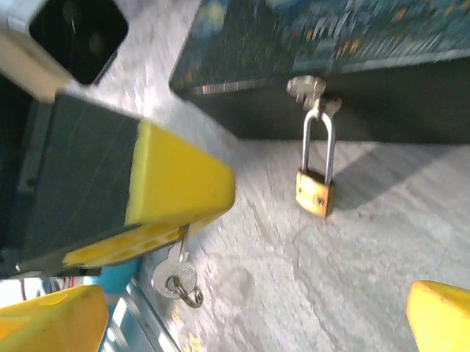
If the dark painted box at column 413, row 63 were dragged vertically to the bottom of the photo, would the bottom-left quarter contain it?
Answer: no
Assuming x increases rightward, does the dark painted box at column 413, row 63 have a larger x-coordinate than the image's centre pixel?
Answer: yes
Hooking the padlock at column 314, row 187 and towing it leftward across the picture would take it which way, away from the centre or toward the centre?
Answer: toward the centre
